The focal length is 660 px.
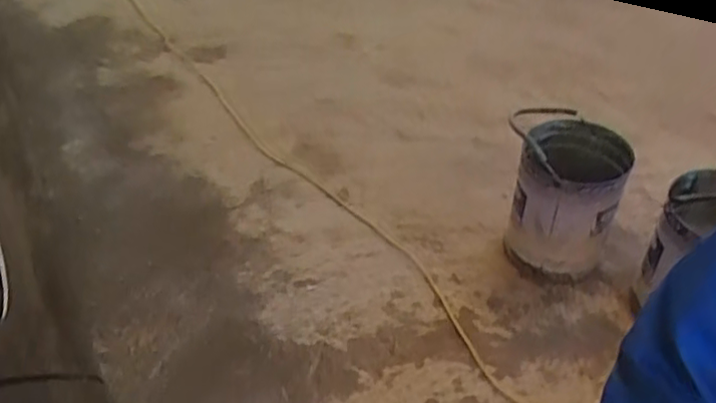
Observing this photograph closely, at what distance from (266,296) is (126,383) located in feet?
1.247

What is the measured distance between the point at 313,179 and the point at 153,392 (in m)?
0.697

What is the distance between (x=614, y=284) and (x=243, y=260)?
98.9 cm

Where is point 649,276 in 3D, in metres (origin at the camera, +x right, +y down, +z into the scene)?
(0.700, 0.180, 1.579)

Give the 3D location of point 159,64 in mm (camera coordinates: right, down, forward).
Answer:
(-639, -442, 2120)

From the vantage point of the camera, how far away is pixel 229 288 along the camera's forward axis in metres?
1.649

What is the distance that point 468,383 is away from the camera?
1502mm

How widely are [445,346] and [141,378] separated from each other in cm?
71.9

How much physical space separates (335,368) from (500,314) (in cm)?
44.8

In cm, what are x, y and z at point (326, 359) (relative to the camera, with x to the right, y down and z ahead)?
(-7.4, 37.2, 154.6)

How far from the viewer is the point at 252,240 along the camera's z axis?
5.811 feet

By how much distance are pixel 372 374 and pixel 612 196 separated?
2.400 feet

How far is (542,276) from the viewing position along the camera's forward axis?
5.683 feet

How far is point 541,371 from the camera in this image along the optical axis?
1532 millimetres

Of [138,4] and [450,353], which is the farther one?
[138,4]

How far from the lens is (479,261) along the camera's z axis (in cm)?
181.8

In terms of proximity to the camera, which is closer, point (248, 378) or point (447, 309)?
point (248, 378)

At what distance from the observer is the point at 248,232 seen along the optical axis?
178.8 centimetres

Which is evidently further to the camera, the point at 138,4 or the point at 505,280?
the point at 138,4

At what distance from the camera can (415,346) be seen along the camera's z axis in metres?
1.571

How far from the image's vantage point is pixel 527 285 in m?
1.769

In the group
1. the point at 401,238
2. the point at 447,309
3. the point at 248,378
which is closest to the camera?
the point at 248,378

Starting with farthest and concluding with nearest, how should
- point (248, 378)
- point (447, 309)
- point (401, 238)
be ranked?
point (401, 238)
point (447, 309)
point (248, 378)
